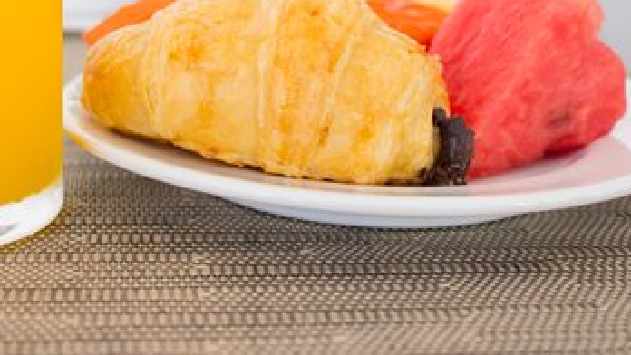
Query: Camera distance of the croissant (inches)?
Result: 17.1
